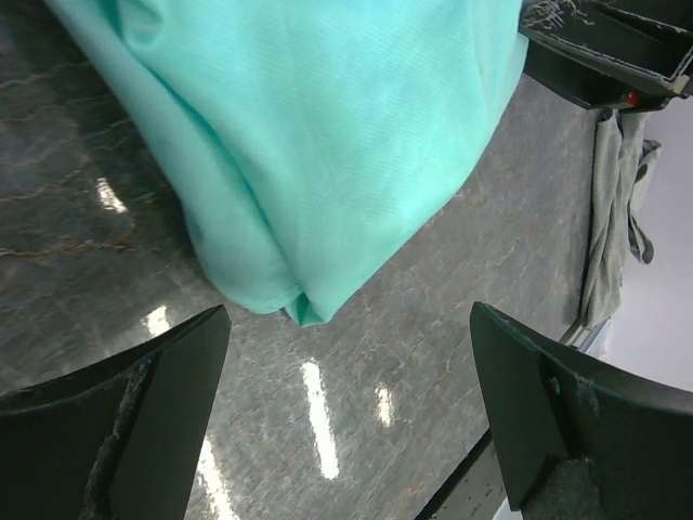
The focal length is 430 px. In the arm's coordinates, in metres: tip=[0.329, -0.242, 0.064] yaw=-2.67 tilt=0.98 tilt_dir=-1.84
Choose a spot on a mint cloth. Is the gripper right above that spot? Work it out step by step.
Mint cloth: at (311, 129)
Spot straight below the gripper: (291, 296)
Gap right in the picture ≈ -0.004 m
Gap up in the picture ≈ 0.063 m
Picture right, in the arm's axes = (cos(yaw), sin(yaw)) = (cos(-2.67), sin(-2.67)) = (-0.891, -0.454)
Picture up, in the arm's axes = (-sin(yaw), cos(yaw)) = (0.454, -0.891)
Move = gap right * picture right + gap up * picture up = -0.004 * (-0.891, -0.454) + 0.063 * (0.454, -0.891) = (0.032, -0.054) m
New position = tip + move = (0.329, -0.242) + (0.032, -0.054) = (0.361, -0.296) m
Length of the move = sqrt(0.032^2 + (-0.054)^2) = 0.063 m
Lined up (within 0.02 m)? 0.063 >= 0.02, so no
